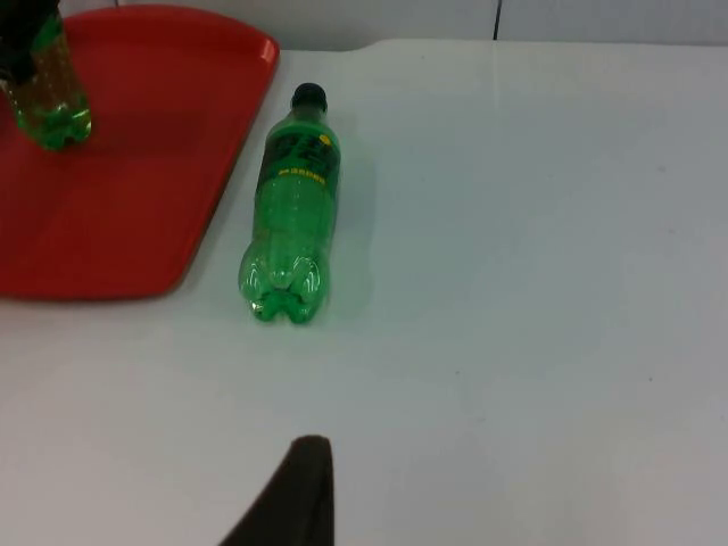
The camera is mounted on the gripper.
Q: If you measured straight from the spot at column 204, row 29 to the spot at column 489, row 82 with a ruler, what would you get? [millimetres] Answer in a sentence.
A: The straight-line distance between the spot at column 204, row 29 and the spot at column 489, row 82 is 290mm.
Q: Judging from the image, how far is the spot at column 32, row 462 from the spot at column 592, row 282? [millimetres] Answer in a sentence.
A: Taking depth into account, the spot at column 32, row 462 and the spot at column 592, row 282 are 394mm apart.
Q: What's the depth to the spot at column 32, row 462? [millimetres] Answer in a sentence.
A: The spot at column 32, row 462 sits 423mm from the camera.
Q: For this image, determine the depth of the spot at column 592, row 282. [millimetres] Answer in a sentence.
A: The z-distance from the camera to the spot at column 592, row 282 is 511mm.
Q: Could you figure out which of the spot at column 489, row 82 and the spot at column 528, row 420 is farther away? Answer in a sentence.
A: Out of the spot at column 489, row 82 and the spot at column 528, row 420, the one further from the camera is the spot at column 489, row 82.
Q: How far does the spot at column 528, row 420 sit from the spot at column 339, row 518? [millimetres] Answer in a sentence.
A: As the crow flies, the spot at column 339, row 518 to the spot at column 528, row 420 is 133mm.
Q: So how far away from us is the spot at column 204, row 29 in this picture? [millimetres] Answer in a sentence.
A: In camera coordinates, the spot at column 204, row 29 has a depth of 703mm.
